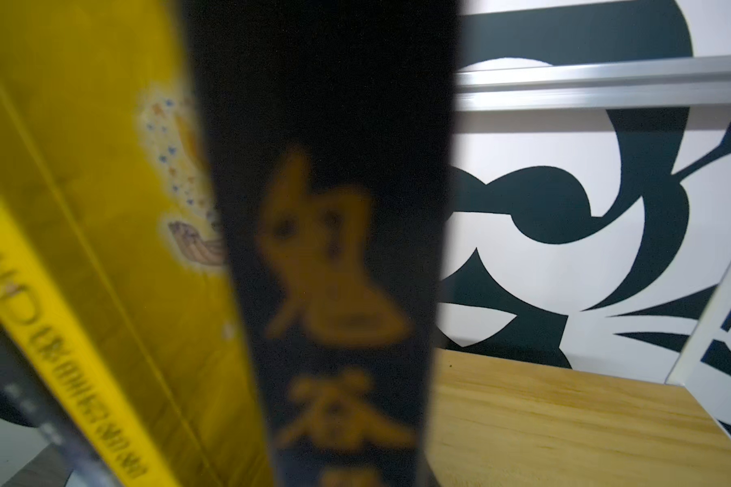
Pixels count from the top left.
Is the straight-line distance from the robot's fingertips to the yellow cover label at column 69, row 374 at most 10 cm? Return a boolean.
=> true
Gripper needs clearance from the yellow book at column 120, row 320. Right or left?
=> right
